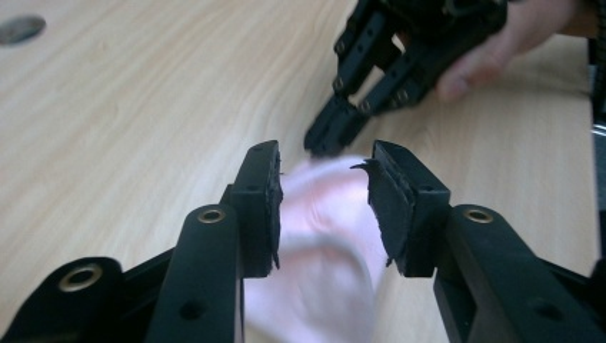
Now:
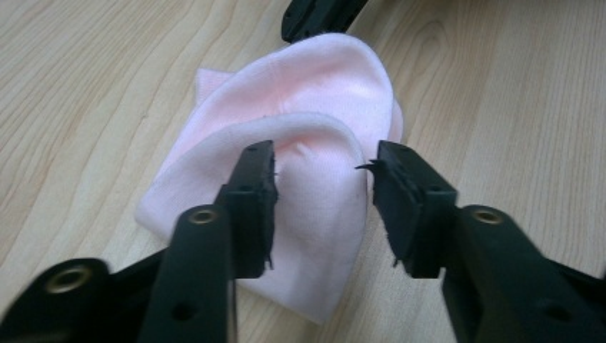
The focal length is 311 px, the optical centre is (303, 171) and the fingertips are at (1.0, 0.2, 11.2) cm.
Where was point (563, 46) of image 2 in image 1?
[524, 144]
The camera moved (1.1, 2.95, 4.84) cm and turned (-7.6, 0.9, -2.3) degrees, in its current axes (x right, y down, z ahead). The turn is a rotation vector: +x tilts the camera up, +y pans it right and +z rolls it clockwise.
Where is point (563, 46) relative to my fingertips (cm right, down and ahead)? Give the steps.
In image 1: (524, 144)
Lens distortion: small
With the camera's turn undone = (524, 144) rotated by (7.6, -0.9, 2.3) degrees = (522, 111)
Parallax in y = 111 - 46 = 65 px
Pixels from centre = 111 - 171 = -60 px
Depth = (focal length * move down - pixels from centre * move ahead) / parallax = (311 * 2.95 - (-60) * 4.84) / 65 = (917.45 - (-290.4)) / 65 = 1207.85 / 65 = 18.6 cm
Right of the camera ~ 15.7 cm
Down from the camera ~ -7.6 cm
Offset = (right, down, depth) - fingertips = (15.7, -7.6, 18.6) - (1.0, 0.2, 11.2) = (14.7, -7.8, 7.4) cm
Is that point where the fingertips would close? no
